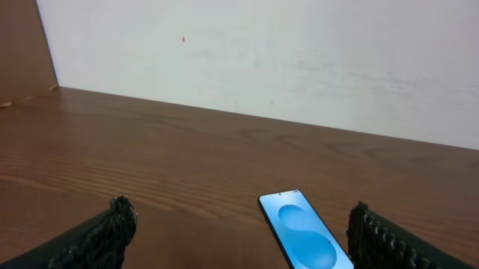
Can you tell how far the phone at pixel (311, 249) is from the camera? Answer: 0.300 m
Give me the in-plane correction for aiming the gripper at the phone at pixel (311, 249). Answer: right 0.088 m, down 0.188 m
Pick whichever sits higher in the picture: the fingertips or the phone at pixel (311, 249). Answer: the fingertips
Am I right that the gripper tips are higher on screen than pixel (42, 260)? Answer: yes
